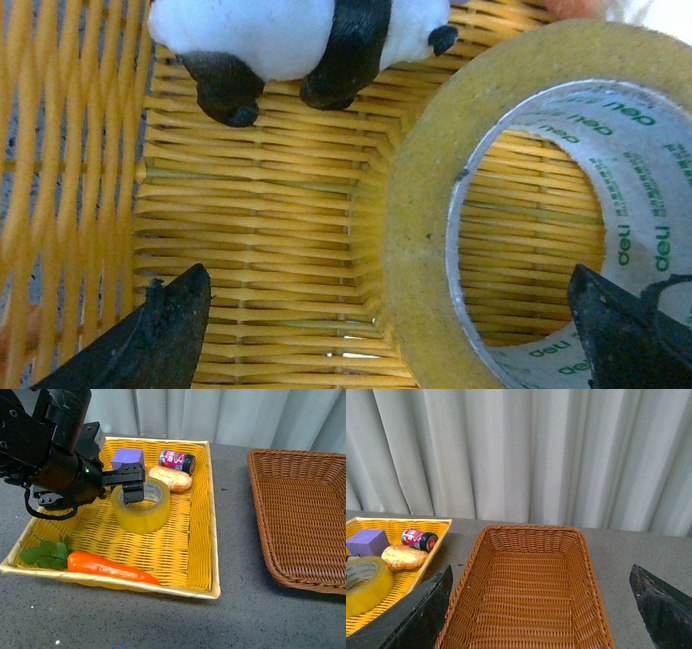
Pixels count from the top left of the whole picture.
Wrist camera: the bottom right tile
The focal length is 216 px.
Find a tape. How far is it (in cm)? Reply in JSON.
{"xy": [365, 586], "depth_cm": 38.9}
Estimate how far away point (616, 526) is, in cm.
68.9
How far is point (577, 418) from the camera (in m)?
0.543
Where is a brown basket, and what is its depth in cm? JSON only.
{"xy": [529, 529], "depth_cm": 52.2}
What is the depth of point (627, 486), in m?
0.625
